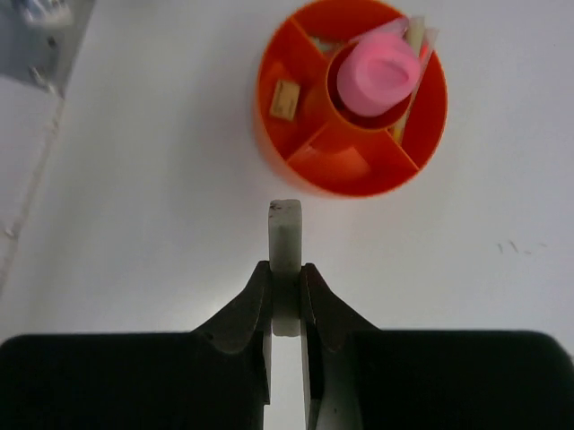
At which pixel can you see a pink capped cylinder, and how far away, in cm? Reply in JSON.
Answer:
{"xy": [384, 73], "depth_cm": 19.3}

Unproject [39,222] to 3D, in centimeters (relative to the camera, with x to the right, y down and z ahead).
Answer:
(-21.9, 0.3, 30.1)

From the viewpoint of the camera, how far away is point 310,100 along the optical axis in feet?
0.894

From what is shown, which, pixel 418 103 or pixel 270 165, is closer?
pixel 418 103

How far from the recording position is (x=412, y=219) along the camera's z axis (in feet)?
1.215

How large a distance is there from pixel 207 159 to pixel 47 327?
8.01 inches

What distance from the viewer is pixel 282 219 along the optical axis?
0.126 meters

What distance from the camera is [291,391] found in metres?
0.350

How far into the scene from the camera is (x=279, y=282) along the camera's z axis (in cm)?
12.7

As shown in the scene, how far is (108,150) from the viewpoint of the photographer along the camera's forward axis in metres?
0.311

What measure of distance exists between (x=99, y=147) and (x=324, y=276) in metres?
0.240

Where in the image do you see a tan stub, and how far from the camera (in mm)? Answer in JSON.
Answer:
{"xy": [285, 98], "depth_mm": 299}

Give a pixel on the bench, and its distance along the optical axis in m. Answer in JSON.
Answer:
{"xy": [134, 225], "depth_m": 0.317}

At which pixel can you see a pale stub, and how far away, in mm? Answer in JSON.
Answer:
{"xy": [285, 225], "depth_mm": 125}

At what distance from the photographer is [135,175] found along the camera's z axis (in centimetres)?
31.6

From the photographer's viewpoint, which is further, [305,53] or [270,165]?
[270,165]

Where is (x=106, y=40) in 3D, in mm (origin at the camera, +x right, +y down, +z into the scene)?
(-165, -158, 308)

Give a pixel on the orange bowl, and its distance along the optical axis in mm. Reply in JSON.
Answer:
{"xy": [352, 170], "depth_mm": 326}

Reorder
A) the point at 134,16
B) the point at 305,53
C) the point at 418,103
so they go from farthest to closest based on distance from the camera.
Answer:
the point at 134,16 > the point at 418,103 > the point at 305,53

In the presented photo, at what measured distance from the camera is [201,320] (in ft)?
1.086

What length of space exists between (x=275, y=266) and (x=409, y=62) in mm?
141

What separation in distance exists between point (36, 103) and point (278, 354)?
0.312 meters
